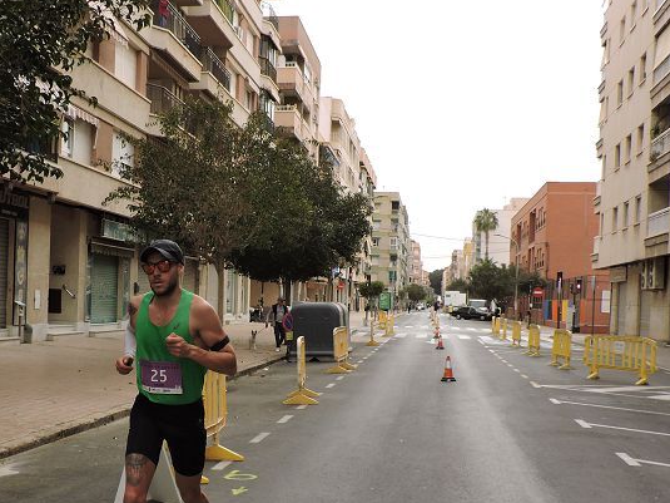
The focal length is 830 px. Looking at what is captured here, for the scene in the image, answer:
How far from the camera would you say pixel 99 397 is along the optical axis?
504 inches

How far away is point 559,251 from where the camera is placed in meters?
79.6

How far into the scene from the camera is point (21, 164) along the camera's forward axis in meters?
7.30

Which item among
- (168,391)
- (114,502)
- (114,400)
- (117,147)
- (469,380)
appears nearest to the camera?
(168,391)

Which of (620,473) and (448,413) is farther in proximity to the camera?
(448,413)

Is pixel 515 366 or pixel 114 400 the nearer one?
pixel 114 400

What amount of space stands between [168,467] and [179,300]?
2.47 meters

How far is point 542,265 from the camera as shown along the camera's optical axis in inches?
3208

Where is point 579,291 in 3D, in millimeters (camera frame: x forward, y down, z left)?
(62370, 3034, -17200)

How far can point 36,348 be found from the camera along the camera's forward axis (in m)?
21.2

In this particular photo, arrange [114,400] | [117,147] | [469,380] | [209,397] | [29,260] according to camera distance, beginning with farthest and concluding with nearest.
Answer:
1. [117,147]
2. [29,260]
3. [469,380]
4. [114,400]
5. [209,397]

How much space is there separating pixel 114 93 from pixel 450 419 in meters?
18.0

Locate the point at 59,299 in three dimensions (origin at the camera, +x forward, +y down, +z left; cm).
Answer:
(2559, 149, 879)

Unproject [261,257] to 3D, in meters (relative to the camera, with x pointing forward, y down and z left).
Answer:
(29.67, 0.24, 2.67)

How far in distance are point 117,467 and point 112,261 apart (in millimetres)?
21733

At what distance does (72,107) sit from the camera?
75.8 ft

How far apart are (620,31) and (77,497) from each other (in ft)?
146

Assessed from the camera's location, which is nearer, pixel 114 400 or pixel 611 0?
pixel 114 400

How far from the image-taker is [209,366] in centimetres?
406

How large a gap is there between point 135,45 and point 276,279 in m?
10.2

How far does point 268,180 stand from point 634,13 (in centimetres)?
2741

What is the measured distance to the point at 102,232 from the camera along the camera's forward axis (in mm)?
26763

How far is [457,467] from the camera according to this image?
8.43 metres
